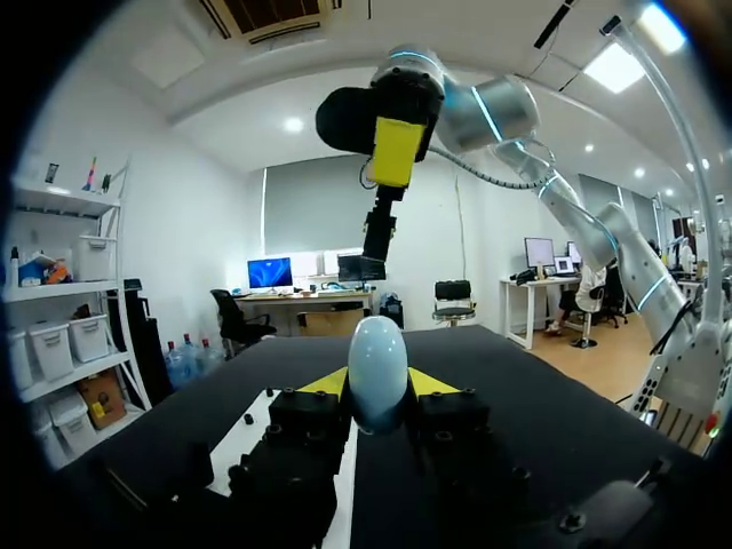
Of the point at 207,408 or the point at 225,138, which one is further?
the point at 225,138

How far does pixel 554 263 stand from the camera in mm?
2232

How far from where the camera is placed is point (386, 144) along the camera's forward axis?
112 mm

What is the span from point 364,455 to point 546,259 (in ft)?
9.30

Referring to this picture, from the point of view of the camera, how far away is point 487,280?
2.65 m

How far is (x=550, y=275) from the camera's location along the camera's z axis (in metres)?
2.19

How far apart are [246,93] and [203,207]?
134.2cm

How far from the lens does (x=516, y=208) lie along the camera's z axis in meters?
2.53

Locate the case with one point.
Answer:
[376, 360]

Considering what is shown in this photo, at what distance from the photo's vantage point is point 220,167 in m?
2.28

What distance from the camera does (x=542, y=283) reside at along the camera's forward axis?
1.89 m

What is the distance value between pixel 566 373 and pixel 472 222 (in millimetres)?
2074

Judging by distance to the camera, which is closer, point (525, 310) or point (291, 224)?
point (525, 310)

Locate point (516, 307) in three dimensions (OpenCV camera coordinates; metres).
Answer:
(1.614, 0.324, 2.459)

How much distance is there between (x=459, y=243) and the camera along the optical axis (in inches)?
110.89

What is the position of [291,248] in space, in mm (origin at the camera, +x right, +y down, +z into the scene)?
(-1114, -393, 2960)

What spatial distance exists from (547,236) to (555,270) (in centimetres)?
60.3
